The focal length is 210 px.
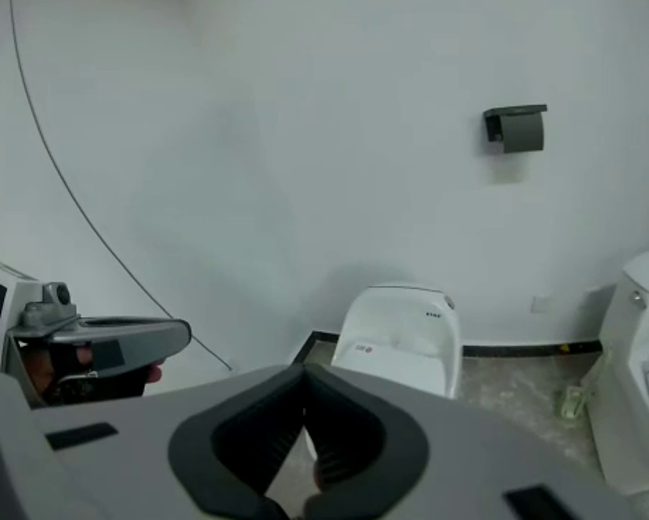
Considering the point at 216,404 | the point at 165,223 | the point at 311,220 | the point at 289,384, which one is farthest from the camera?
the point at 311,220

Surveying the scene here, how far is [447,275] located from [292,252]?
0.745 meters

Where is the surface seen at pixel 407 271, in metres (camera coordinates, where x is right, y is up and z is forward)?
(0.362, -0.049, 0.915)

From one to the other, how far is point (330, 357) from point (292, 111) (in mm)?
1326

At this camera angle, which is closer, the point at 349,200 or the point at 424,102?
the point at 424,102

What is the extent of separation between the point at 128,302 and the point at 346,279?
3.031 feet

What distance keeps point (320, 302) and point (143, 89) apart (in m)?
1.335

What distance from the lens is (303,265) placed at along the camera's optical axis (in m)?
1.137

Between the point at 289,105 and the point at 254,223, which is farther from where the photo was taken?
the point at 254,223

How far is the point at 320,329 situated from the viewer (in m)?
1.347

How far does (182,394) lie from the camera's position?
0.211ft

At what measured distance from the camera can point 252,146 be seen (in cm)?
90.5

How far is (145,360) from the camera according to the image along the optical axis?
11.6 centimetres

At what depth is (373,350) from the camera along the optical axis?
0.695 metres

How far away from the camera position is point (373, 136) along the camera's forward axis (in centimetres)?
70.9

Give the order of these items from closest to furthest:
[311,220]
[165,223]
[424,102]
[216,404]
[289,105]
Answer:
[216,404] < [424,102] < [165,223] < [289,105] < [311,220]

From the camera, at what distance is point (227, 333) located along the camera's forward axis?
86.4 cm

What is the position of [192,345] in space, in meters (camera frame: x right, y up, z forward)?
(-0.516, -0.339, 0.721)

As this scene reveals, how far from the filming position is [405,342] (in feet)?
2.259

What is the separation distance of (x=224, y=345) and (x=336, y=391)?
94.3cm

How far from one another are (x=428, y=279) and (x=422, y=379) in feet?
1.477

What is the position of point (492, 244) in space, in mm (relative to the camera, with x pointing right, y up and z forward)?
(637, 58, 712)

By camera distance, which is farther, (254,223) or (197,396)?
(254,223)
